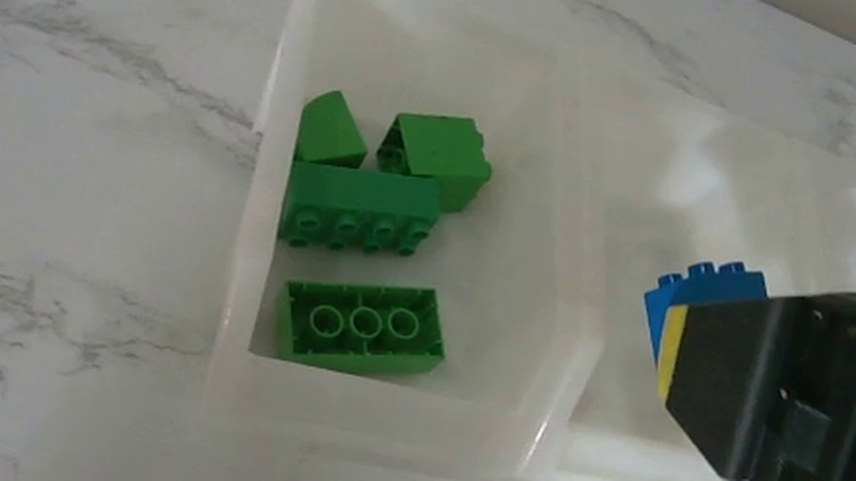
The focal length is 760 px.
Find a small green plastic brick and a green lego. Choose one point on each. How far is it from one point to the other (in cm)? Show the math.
Small green plastic brick: at (428, 146), depth ≈ 33.2 cm
Green lego: at (336, 208), depth ≈ 30.2 cm
Gap across the image ≈ 4.8 cm
Depth gap = 33.2 − 30.2 = 3.0 cm
Straight-line distance = √(gap across the image² + depth gap²) = √(4.8² + 3.0²) = 5.7 cm
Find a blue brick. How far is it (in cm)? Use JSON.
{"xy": [709, 286], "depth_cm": 29.1}
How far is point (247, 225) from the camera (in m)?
0.24
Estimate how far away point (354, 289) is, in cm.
30.4
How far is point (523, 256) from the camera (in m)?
0.31
